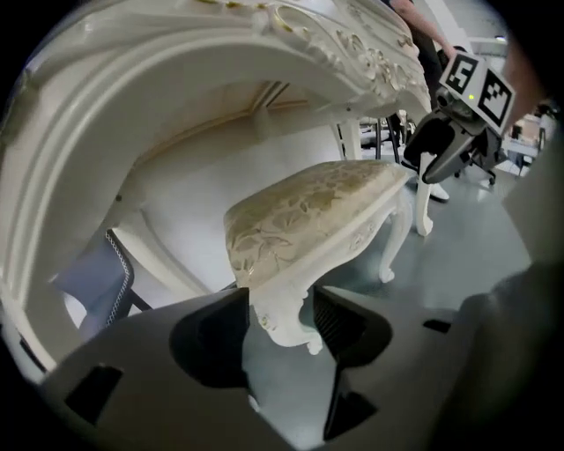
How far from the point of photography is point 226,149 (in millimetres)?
355

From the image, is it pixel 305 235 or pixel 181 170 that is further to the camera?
pixel 181 170

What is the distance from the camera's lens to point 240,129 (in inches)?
13.55

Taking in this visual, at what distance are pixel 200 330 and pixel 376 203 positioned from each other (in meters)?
0.218

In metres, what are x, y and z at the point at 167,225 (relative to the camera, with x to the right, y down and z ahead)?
(-0.357, -0.002, 0.340)

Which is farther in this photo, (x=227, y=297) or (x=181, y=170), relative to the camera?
(x=181, y=170)

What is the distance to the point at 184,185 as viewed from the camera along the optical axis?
0.334 m

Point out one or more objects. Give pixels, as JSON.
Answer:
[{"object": "stool", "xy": [308, 211]}]

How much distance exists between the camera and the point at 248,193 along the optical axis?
442 mm

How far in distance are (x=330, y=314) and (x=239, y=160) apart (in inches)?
17.61

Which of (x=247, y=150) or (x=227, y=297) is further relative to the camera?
(x=247, y=150)

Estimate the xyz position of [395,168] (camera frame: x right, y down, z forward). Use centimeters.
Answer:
(19.5, -10.0, 17.8)

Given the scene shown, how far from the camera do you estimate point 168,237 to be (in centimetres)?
34.9

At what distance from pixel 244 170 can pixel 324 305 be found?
43.4 centimetres

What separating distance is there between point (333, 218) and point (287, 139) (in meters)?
0.425

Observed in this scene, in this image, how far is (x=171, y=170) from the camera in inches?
11.67

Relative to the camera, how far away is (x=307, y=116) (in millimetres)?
425

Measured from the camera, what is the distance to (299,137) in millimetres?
451
